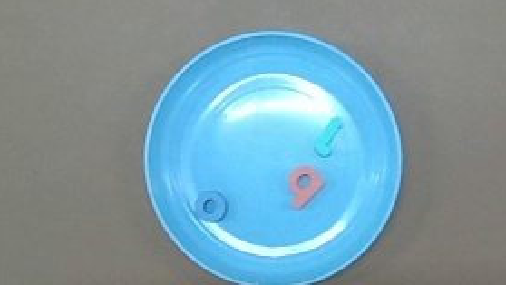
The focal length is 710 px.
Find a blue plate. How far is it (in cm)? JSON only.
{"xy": [251, 117], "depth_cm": 55.4}
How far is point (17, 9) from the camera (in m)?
0.550
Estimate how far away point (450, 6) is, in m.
0.552
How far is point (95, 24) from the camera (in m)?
0.552
